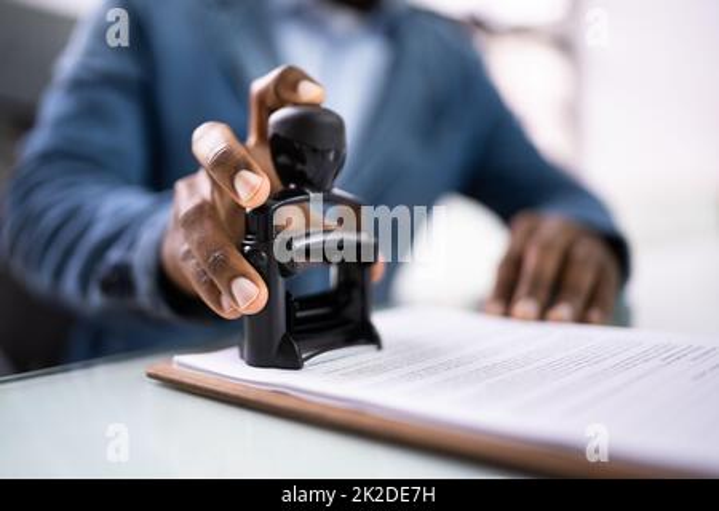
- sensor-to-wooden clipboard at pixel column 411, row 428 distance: 38 cm
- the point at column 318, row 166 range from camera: 45 cm
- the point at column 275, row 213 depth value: 44 cm
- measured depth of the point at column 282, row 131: 45 cm
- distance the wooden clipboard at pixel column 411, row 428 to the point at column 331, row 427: 4 cm
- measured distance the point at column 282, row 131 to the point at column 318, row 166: 2 cm
